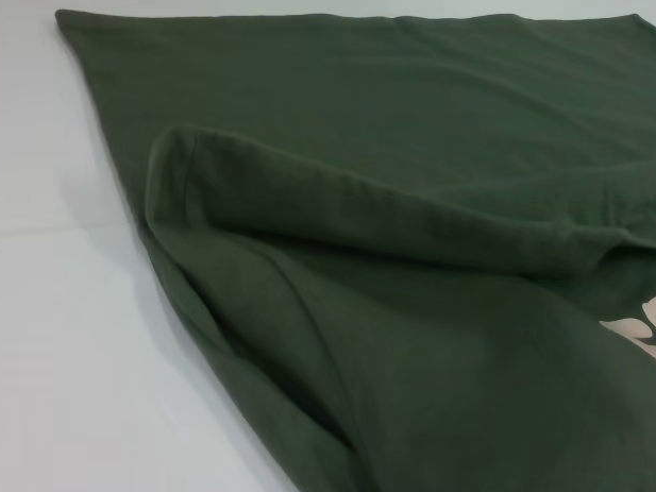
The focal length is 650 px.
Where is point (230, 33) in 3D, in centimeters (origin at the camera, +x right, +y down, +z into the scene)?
(-6.6, -14.3, 43.9)

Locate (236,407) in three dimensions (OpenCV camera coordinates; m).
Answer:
(-0.031, 0.055, 0.219)

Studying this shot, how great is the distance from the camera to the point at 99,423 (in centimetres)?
20.6

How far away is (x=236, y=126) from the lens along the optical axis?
351 mm

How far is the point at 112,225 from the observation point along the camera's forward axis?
0.28 m

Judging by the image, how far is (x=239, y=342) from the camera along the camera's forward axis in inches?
9.57

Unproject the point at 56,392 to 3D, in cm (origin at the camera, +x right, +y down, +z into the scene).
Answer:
(-8.8, 4.8, 21.2)

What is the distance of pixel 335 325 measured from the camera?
0.24 metres

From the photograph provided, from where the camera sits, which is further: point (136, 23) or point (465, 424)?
point (136, 23)

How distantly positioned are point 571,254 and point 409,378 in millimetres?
118

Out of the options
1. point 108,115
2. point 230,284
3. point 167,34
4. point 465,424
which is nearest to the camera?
point 465,424

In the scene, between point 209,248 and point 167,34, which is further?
point 167,34

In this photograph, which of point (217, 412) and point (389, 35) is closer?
point (217, 412)

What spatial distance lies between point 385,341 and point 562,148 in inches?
8.46

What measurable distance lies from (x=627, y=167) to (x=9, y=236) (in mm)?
323

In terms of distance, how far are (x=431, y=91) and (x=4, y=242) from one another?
276 mm

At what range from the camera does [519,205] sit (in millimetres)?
336

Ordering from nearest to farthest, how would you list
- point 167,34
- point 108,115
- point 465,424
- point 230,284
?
point 465,424, point 230,284, point 108,115, point 167,34

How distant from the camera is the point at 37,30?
39.6 centimetres

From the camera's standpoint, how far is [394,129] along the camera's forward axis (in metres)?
0.38

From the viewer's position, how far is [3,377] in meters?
0.21

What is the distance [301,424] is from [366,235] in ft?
0.29

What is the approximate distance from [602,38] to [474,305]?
379 mm
